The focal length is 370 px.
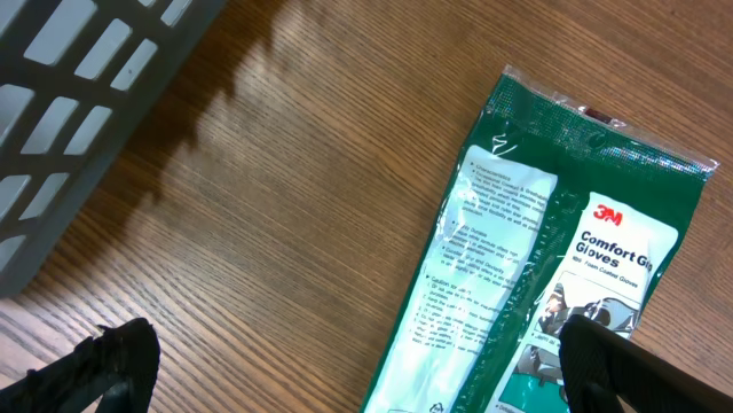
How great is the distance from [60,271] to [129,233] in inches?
1.95

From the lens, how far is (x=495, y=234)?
20.6 cm

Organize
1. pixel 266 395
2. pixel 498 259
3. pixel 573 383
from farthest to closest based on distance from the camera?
pixel 266 395, pixel 498 259, pixel 573 383

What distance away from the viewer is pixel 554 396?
0.21 m

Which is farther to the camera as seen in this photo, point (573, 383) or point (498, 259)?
point (498, 259)

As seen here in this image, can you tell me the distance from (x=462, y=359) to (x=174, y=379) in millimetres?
174

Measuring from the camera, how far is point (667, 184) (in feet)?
0.71

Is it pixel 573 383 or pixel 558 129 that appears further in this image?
pixel 558 129

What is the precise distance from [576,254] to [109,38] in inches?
9.57

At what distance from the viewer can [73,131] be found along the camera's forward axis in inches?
6.15

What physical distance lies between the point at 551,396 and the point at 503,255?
88mm

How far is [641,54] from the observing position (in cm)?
21.6

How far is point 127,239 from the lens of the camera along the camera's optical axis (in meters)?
0.22

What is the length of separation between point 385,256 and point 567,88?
146 mm

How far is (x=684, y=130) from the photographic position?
0.22 m

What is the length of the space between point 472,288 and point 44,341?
10.23 inches

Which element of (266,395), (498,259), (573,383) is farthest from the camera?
(266,395)

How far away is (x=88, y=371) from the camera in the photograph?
0.231 feet

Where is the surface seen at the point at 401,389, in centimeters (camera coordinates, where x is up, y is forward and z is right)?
(-10.4, 21.1, 2.0)

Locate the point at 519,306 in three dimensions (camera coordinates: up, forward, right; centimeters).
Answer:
(-5.6, 21.0, 8.6)

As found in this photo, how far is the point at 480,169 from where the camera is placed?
211mm

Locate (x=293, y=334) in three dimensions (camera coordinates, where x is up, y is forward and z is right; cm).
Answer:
(-7.7, 22.5, -4.4)

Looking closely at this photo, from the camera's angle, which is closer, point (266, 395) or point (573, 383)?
point (573, 383)
